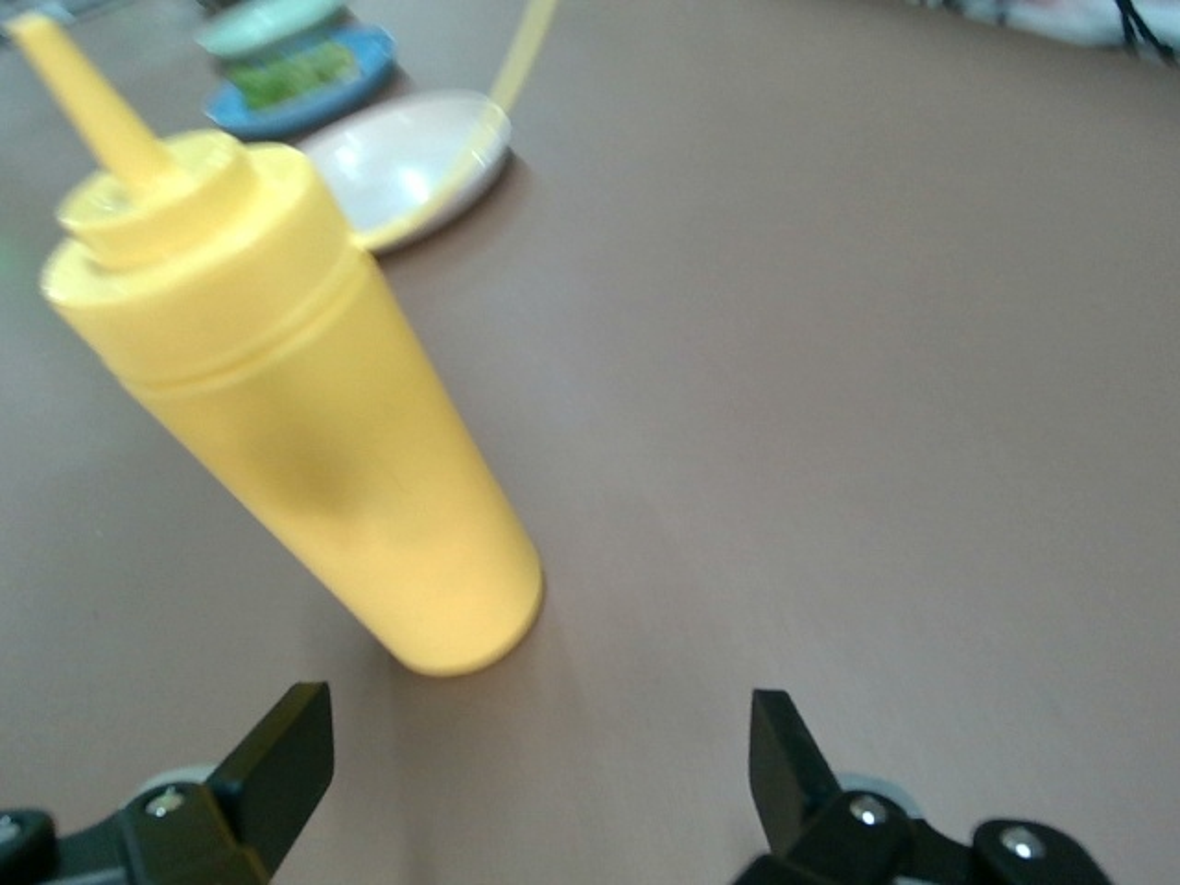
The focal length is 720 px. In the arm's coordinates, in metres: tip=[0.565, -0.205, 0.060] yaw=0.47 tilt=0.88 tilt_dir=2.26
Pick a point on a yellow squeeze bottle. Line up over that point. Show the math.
Yellow squeeze bottle: at (211, 271)
Where the gripper would land: (612, 785)
Gap right in the picture ≈ -0.037 m
Gap up in the picture ≈ 0.049 m
Picture right, in the arm's axes = (cos(yaw), sin(yaw)) = (cos(0.47), sin(0.47)) = (0.892, 0.453)
Picture up, in the arm's axes = (-sin(yaw), cos(yaw)) = (-0.453, 0.892)
Move = gap right × picture right + gap up × picture up = -0.037 × (0.892, 0.453) + 0.049 × (-0.453, 0.892) = (-0.055, 0.027) m
New position = tip + move = (0.565, -0.205) + (-0.055, 0.027) = (0.510, -0.178) m
Length of the move = √((-0.055)² + 0.027²) = 0.061 m
Lined up before the move (within 0.02 m)? 0.061 ≥ 0.02, so no
